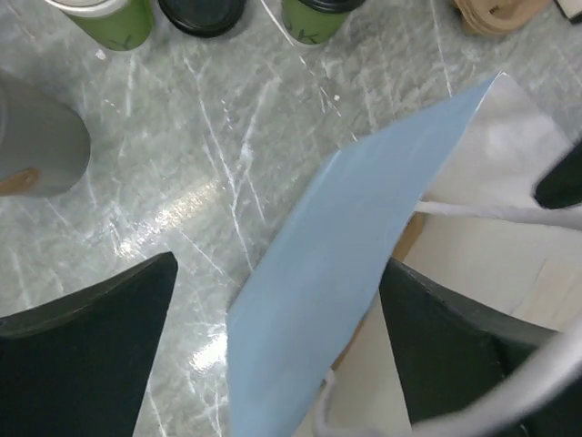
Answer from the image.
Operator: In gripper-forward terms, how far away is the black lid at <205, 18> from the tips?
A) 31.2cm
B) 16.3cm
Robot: A)
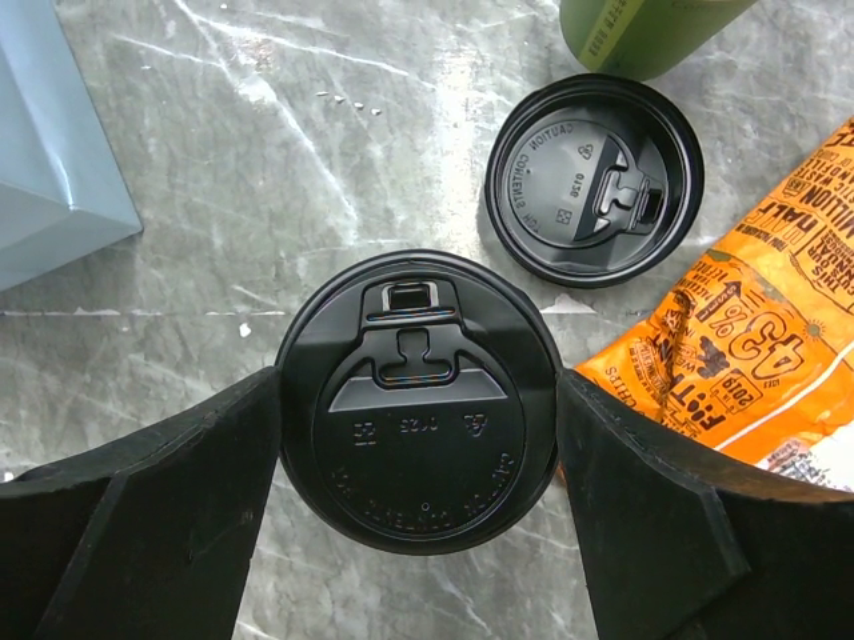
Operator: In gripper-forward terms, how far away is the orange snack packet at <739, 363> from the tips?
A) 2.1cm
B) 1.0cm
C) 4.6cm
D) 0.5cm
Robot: C)
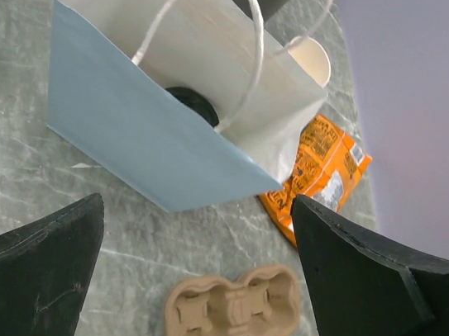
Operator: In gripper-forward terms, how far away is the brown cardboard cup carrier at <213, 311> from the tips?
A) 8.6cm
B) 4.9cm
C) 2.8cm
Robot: B)
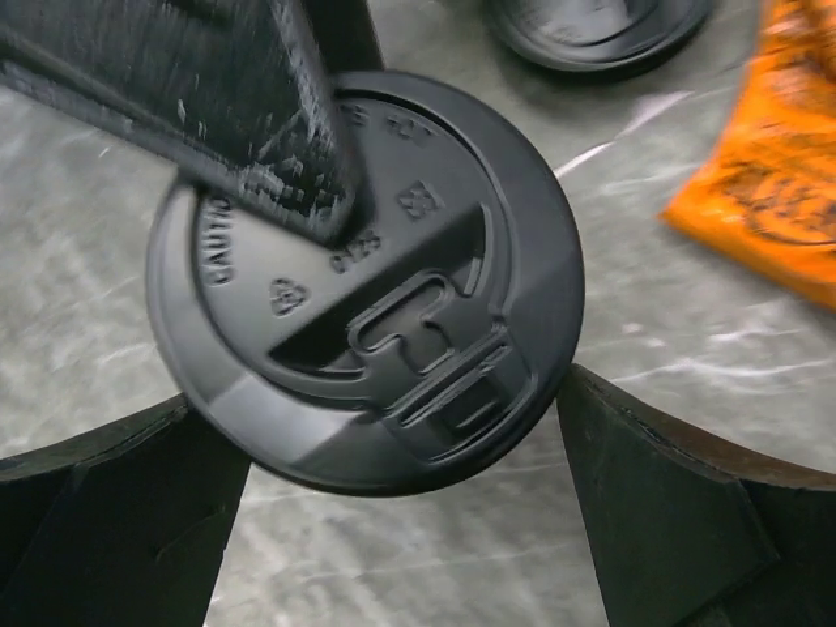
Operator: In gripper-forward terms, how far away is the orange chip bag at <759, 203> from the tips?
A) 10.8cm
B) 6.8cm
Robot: B)
